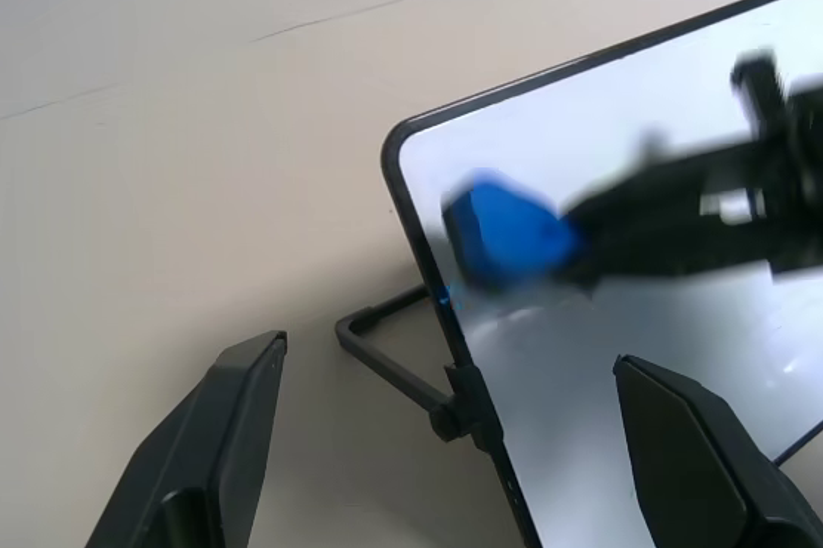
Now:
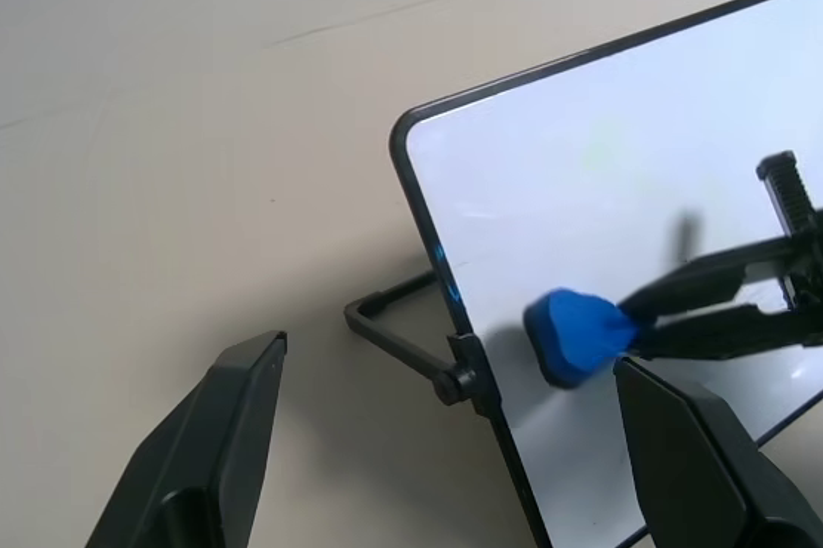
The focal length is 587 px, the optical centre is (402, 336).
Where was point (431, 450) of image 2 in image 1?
[426, 475]
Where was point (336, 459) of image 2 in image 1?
[327, 485]
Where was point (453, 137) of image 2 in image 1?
[450, 150]
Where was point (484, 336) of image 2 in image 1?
[484, 368]
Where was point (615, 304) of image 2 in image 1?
moved
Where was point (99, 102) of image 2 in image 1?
[80, 105]
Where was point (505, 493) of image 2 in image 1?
[504, 521]
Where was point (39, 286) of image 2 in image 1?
[14, 301]
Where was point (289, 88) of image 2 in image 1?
[278, 89]
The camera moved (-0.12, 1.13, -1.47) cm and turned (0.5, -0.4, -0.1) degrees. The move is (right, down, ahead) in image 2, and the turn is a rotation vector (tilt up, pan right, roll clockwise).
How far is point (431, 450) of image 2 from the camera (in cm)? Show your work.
In image 1: (426, 475)
Lens distortion: small
Without the rotation = (426, 475) rotated by (-0.5, 0.4, 0.1) degrees = (430, 481)
Shift in y = 481 - 450 = 31 px
Pixels from centre = 481 - 336 = 145 px
Depth = (focal length * move down - pixels from centre * move ahead) / shift = (587 * 1.13 - 145 * (-1.47)) / 31 = (663.31 - (-213.15)) / 31 = 876.46 / 31 = 28.3 cm
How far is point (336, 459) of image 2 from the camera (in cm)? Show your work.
In image 1: (327, 485)
Lens distortion: small
Without the rotation = (327, 485) rotated by (-0.5, 0.4, 0.1) degrees = (331, 490)
Shift in y = 490 - 459 = 31 px
Pixels from centre = 490 - 336 = 154 px
Depth = (focal length * move down - pixels from centre * move ahead) / shift = (587 * 1.13 - 154 * (-1.47)) / 31 = (663.31 - (-226.38)) / 31 = 889.69 / 31 = 28.7 cm
